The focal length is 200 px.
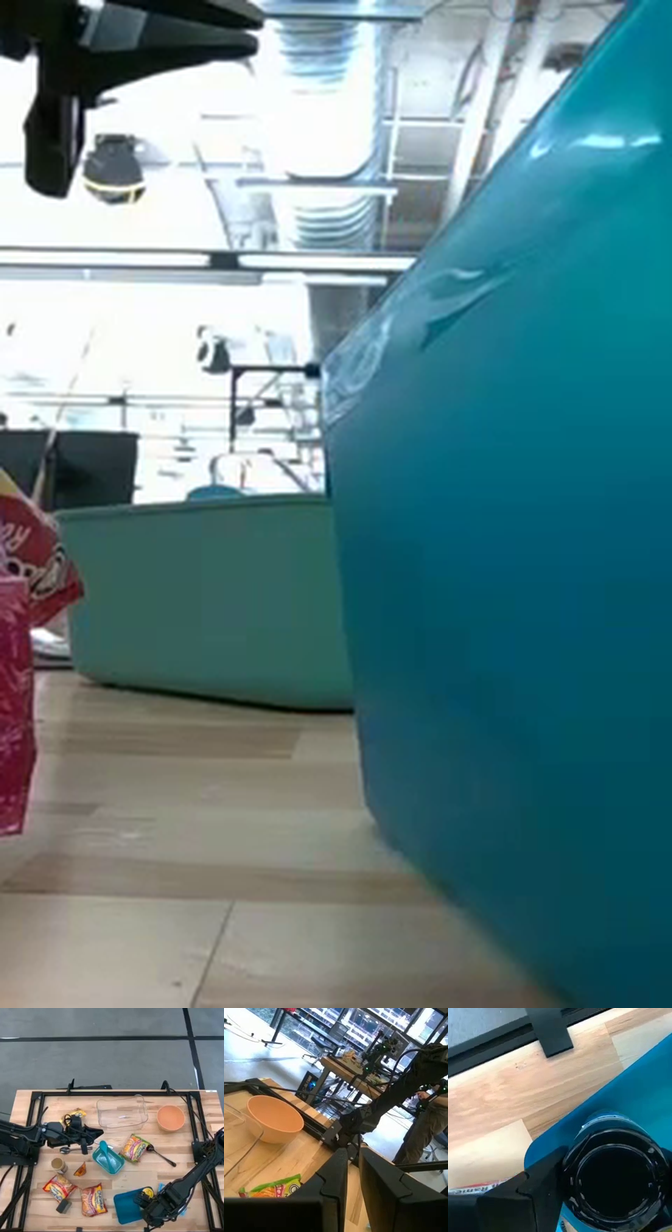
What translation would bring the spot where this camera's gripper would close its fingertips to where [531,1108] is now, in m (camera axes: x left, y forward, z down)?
(0.053, 0.078, -0.029)

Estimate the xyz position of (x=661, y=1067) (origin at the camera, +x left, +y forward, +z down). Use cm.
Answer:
(-9.2, 17.2, -4.8)

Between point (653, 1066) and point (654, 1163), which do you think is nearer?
point (654, 1163)

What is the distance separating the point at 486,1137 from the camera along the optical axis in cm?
18.8

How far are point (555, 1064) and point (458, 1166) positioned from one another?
0.403 ft

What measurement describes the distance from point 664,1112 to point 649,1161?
124 mm

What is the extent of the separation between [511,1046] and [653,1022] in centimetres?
12.6

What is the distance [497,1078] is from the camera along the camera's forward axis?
18.2cm

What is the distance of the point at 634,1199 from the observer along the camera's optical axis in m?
0.07

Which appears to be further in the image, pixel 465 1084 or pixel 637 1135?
pixel 465 1084

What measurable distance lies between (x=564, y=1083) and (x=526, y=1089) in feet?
0.11

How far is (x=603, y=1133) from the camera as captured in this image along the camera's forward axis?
0.253ft

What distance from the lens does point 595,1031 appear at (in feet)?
0.57

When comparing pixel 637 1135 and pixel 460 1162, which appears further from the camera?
pixel 460 1162

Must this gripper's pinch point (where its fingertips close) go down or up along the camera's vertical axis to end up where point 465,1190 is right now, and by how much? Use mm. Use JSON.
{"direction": "down", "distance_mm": 42}

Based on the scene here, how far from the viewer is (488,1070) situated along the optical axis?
0.18m

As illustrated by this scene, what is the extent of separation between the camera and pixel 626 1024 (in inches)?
6.75

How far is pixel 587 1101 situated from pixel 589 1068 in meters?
0.03

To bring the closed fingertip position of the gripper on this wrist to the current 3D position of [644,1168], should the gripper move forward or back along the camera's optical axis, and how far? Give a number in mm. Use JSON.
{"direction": "back", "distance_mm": 32}

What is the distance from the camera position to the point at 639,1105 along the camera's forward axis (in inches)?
7.00

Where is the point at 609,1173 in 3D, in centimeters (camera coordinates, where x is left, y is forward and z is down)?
(-1.9, 7.6, 2.1)

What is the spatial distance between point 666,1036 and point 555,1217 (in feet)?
0.56

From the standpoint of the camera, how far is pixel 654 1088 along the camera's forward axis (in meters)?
0.17

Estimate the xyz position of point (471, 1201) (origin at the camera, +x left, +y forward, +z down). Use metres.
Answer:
(0.015, 0.038, 0.014)

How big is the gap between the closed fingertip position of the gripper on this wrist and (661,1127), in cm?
10.0
